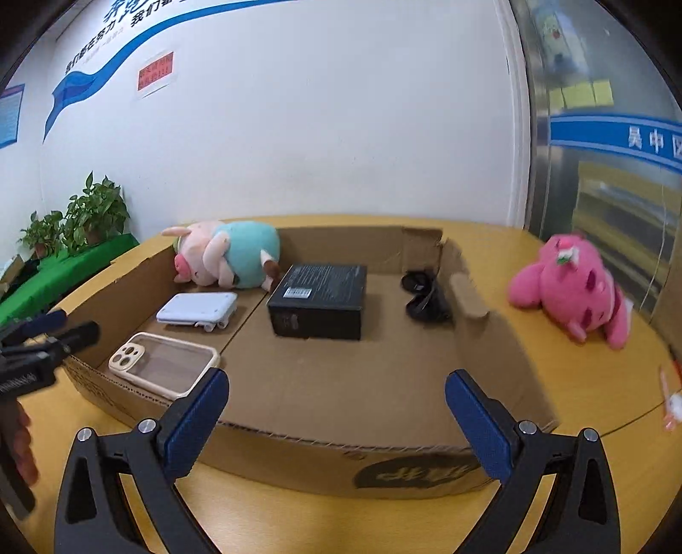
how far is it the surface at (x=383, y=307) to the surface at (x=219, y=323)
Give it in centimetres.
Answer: 20.3
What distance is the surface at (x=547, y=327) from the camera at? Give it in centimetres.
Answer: 28.0
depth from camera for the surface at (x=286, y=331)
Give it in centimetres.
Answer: 27.9
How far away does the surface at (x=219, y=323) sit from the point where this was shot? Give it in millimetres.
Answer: 286
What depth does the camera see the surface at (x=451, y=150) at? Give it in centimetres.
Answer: 67.8
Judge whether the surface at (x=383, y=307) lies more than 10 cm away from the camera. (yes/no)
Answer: yes
